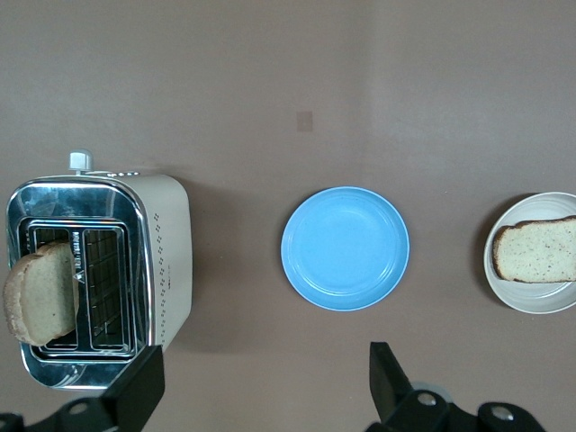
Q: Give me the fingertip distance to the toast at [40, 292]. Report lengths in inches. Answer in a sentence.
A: It's 12.5 inches.
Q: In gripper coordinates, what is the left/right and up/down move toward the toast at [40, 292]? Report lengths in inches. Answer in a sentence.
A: It's 9.8 inches left and 1.2 inches down.
